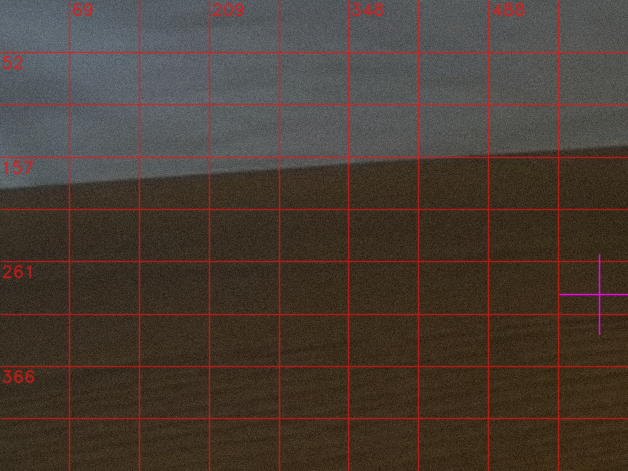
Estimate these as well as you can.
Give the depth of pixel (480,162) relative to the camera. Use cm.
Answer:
Close to 63.0 centimetres.
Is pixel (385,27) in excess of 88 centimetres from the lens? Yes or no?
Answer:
No
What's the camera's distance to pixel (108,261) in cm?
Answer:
It's about 50.2 centimetres away.
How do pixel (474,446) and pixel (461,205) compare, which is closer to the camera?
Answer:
pixel (474,446)
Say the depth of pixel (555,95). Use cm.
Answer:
The camera is 62.2 centimetres from pixel (555,95).
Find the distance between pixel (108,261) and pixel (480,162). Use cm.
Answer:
They're about 33.1 centimetres apart.
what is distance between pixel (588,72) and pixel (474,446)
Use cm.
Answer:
Just about 40.6 centimetres.
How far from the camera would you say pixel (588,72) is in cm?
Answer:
Roughly 61.5 centimetres from the viewpoint.
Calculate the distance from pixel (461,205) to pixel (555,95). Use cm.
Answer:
15.3 centimetres or so.
